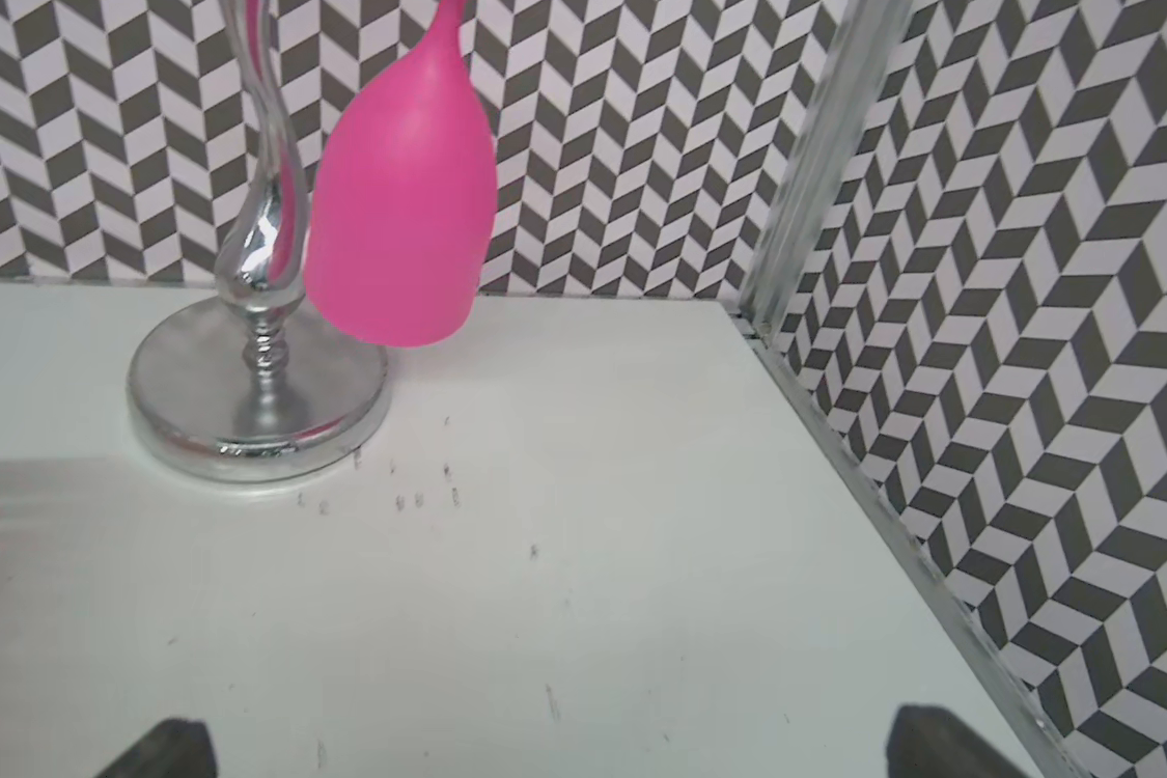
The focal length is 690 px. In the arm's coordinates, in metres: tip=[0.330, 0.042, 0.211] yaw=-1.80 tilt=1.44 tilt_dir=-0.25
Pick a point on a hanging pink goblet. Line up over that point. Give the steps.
Hanging pink goblet: pixel (398, 205)
Where the gripper would land: below the picture
Error right in the picture ≈ -0.044 m
Error up in the picture ≈ 0.206 m
Picture right, in the arm's axes = (cos(yaw), sin(yaw)) = (cos(-1.80), sin(-1.80)) = (-0.227, -0.974)
Picture up, in the arm's axes = (-sin(yaw), cos(yaw)) = (0.974, -0.227)
Move = error right · picture right + error up · picture up = -0.044 · (-0.227, -0.974) + 0.206 · (0.974, -0.227) = (0.211, -0.004) m
Target = tip + move = (0.330, 0.042) + (0.211, -0.004) = (0.541, 0.038) m
Distance to move = √(0.211² + (-0.004)²) = 0.211 m
Lined up to begin with (within 0.02 m)? 0.211 ≥ 0.02, so no
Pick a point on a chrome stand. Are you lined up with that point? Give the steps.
Chrome stand: pixel (257, 397)
Where the gripper would land: below the picture
Error right in the picture ≈ -0.123 m
Error up in the picture ≈ 0.259 m
Picture right, in the arm's axes = (cos(yaw), sin(yaw)) = (cos(-1.80), sin(-1.80)) = (-0.227, -0.974)
Picture up, in the arm's axes = (-sin(yaw), cos(yaw)) = (0.974, -0.227)
Move = error right · picture right + error up · picture up = -0.123 · (-0.227, -0.974) + 0.259 · (0.974, -0.227) = (0.280, 0.061) m
Target = tip + move = (0.330, 0.042) + (0.280, 0.061) = (0.610, 0.103) m
Distance to move = √(0.280² + 0.061²) = 0.287 m
Lined up (within 0.02 m)? 0.287 ≥ 0.02, so no
